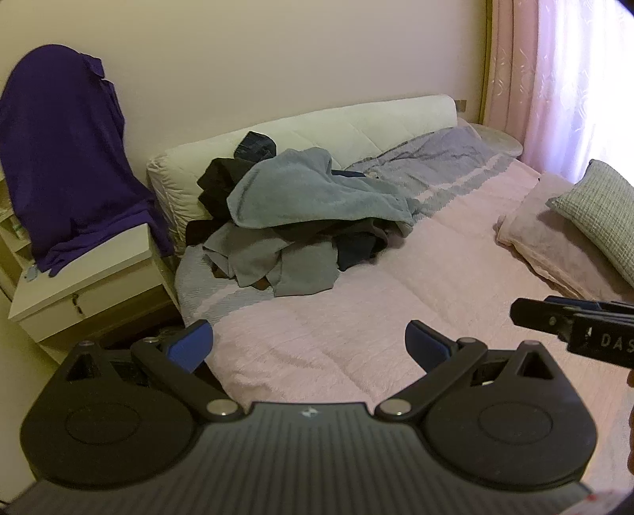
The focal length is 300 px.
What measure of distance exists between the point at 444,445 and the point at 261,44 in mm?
1127

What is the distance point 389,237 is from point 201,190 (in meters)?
0.62

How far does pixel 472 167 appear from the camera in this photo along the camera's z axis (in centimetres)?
111.1

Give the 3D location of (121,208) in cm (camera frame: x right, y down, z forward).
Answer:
(-64.9, -16.7, 82.4)

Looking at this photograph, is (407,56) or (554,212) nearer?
(554,212)

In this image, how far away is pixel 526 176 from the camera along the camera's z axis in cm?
106.5

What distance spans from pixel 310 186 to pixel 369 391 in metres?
0.47

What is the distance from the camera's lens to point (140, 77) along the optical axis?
26.91 inches

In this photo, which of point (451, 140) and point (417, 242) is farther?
point (451, 140)

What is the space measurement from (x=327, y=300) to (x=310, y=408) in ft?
2.07

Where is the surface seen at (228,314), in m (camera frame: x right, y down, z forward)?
(-0.203, 0.133, 0.665)

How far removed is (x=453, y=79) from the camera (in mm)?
1307

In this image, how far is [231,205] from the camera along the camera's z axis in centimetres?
63.6

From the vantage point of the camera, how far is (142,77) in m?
0.69

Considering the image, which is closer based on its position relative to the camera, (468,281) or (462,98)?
(468,281)

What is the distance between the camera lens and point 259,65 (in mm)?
868

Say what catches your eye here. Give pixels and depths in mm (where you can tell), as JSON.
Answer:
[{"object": "pink curtain", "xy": [555, 79]}, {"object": "grey-blue garment", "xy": [313, 190], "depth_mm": 673}, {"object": "headboard", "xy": [317, 131], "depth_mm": 1002}, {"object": "white bedside cabinet", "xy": [87, 285], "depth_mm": 661}, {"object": "purple shirt", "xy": [67, 151]}, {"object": "grey-striped blanket", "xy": [436, 166], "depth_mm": 1099}]

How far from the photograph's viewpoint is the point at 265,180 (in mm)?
651
